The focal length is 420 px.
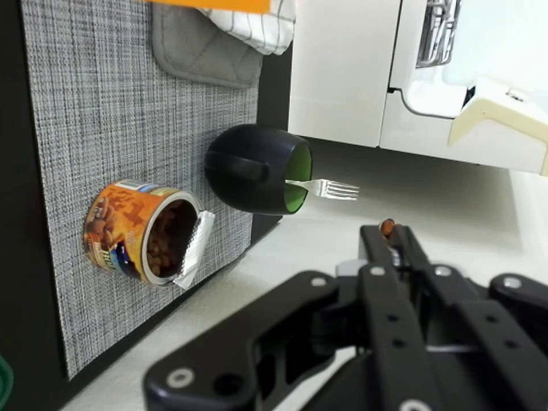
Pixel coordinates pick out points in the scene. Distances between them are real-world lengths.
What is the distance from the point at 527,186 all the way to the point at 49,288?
3.492 ft

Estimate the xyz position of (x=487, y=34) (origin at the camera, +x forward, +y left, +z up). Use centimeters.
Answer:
(115.7, -61.3, 49.1)

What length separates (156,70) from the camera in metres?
0.395

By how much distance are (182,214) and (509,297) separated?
32.5cm

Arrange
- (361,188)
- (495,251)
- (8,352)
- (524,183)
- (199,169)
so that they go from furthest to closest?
(524,183), (361,188), (495,251), (199,169), (8,352)

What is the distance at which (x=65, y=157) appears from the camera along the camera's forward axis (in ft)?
1.078

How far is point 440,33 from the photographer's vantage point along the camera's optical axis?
2.846 ft

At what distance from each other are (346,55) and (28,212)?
57.8cm

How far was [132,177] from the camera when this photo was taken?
397 millimetres

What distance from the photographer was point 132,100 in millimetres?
376

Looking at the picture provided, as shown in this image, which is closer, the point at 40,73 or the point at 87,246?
the point at 40,73

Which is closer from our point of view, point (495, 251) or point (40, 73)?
point (40, 73)

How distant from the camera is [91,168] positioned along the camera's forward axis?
353 mm

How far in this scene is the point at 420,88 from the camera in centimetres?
77.6

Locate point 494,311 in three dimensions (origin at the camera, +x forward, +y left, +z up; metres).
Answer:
(0.096, -0.053, -0.025)

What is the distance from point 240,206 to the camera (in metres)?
0.484

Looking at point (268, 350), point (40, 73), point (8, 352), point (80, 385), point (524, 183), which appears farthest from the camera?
point (524, 183)

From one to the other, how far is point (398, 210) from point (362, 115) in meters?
0.220

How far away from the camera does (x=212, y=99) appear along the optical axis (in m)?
0.485

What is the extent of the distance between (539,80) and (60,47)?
126.0 cm

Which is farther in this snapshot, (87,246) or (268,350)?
(87,246)

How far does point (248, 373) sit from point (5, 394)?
31.5 cm

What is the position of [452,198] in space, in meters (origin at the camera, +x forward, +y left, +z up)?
(0.920, -0.406, 0.016)
